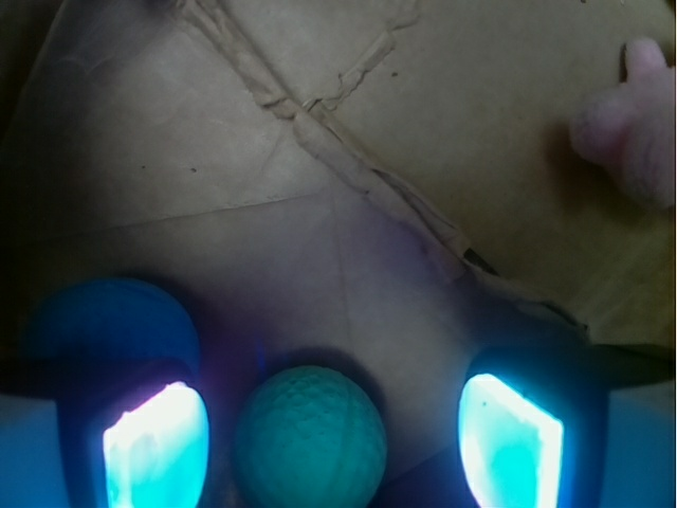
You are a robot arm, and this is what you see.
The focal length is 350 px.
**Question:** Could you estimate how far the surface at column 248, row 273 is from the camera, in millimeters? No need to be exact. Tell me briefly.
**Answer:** The surface at column 248, row 273 sits about 97 millimetres away.

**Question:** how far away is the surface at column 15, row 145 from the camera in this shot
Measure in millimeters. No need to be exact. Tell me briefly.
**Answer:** Its depth is about 80 millimetres.

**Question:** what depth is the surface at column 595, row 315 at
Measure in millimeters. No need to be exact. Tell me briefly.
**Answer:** Close to 102 millimetres.

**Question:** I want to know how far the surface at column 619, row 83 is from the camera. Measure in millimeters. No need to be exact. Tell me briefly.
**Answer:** 84 millimetres.

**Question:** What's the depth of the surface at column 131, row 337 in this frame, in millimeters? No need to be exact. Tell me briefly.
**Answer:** It's roughly 75 millimetres from the lens.

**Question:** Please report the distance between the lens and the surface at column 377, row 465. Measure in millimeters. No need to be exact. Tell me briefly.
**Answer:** Its depth is about 85 millimetres.

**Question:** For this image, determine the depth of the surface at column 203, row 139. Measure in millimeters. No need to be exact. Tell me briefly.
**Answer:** Roughly 84 millimetres from the viewpoint.

